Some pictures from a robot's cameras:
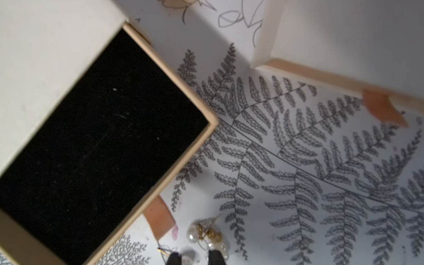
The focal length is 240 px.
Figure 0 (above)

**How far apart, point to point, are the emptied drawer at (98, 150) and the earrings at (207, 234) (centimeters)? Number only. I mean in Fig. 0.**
6.4

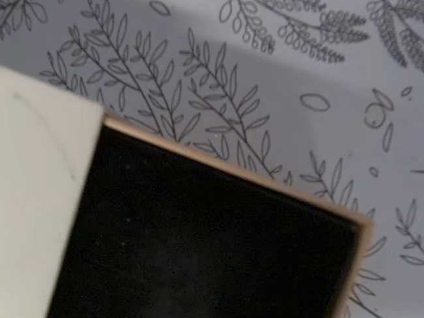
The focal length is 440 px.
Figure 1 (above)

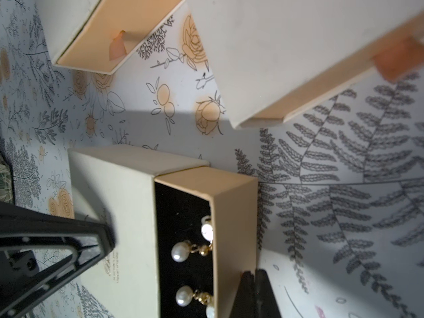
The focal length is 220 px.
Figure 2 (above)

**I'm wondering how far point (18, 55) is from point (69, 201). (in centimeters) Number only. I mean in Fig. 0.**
5.5

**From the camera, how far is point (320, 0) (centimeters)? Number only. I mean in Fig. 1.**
12.8

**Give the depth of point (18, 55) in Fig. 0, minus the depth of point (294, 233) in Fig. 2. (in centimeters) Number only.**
-2.7

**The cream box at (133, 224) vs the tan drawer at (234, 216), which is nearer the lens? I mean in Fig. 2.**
tan drawer

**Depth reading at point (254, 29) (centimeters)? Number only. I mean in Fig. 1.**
12.7

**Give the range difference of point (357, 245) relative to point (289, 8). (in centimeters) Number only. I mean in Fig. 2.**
2.7

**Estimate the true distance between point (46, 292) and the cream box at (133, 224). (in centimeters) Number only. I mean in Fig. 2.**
5.5

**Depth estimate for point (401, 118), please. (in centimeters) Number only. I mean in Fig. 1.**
12.6

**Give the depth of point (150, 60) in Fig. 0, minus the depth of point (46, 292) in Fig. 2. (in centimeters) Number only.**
-4.3

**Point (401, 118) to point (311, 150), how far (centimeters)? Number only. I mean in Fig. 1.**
2.5

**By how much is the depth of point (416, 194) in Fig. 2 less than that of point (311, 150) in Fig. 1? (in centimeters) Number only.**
6.0

